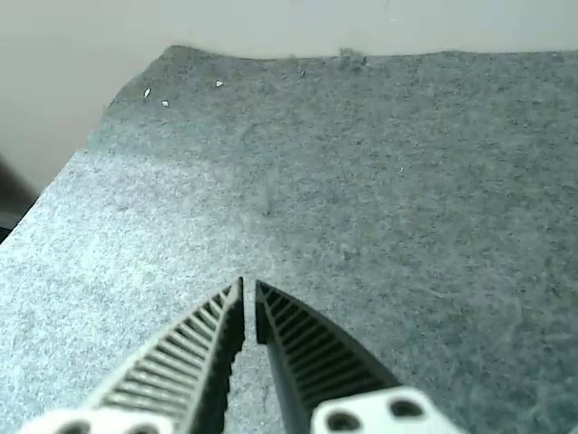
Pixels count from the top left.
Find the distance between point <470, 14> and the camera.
38.0 cm
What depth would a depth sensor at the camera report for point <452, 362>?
24.5 cm
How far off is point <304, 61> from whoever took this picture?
46.5 cm
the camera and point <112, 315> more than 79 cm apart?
nope
